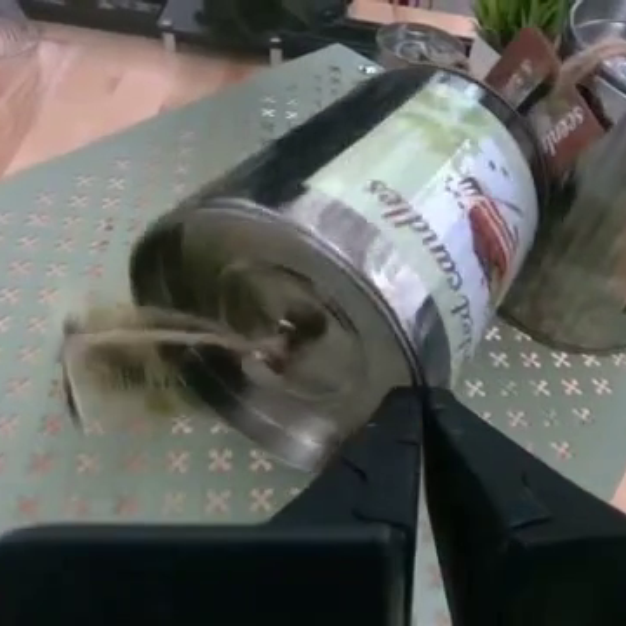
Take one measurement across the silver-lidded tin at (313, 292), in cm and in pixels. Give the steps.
Actual size ~ 10.9 cm
Opposite edges: (187, 375), (537, 148)
Apparent size = sqrt((537 - 187)**2 + (375 - 148)**2) = 417 px
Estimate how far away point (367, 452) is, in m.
0.08
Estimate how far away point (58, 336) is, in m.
0.17
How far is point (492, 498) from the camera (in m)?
0.07
